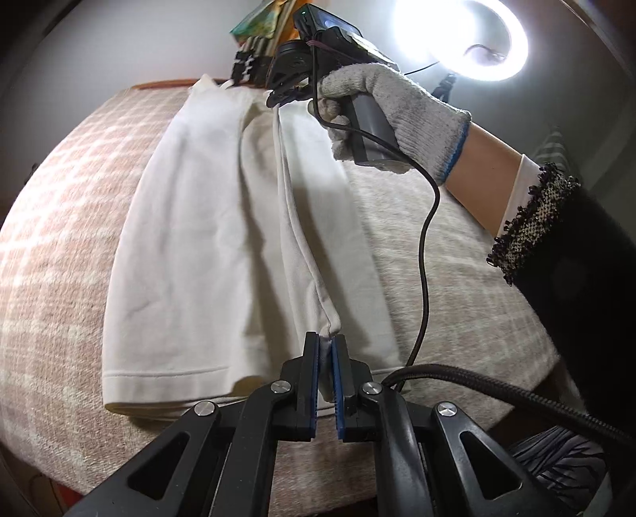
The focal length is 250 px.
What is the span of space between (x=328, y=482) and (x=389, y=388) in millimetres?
79

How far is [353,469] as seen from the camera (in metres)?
0.105

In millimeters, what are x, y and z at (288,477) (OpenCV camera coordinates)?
(-16, 108, 94)

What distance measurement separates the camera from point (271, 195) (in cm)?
18.9

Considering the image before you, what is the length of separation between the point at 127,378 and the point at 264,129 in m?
0.278

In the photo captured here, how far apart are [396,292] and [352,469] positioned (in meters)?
0.130

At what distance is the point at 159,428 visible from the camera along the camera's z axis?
85mm

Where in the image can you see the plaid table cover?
(59, 207)

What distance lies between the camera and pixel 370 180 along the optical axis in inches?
10.23

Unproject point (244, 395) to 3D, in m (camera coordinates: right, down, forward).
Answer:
(-0.038, 0.061, 0.108)

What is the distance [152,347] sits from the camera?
0.337 feet

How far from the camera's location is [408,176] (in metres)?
0.310

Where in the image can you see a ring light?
(461, 38)

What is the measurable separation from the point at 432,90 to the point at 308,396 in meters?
0.647

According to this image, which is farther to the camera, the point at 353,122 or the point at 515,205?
the point at 353,122

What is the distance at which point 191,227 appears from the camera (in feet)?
0.484

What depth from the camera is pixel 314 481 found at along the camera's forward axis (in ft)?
0.314

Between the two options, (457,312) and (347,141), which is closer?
(347,141)

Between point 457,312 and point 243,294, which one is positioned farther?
point 457,312
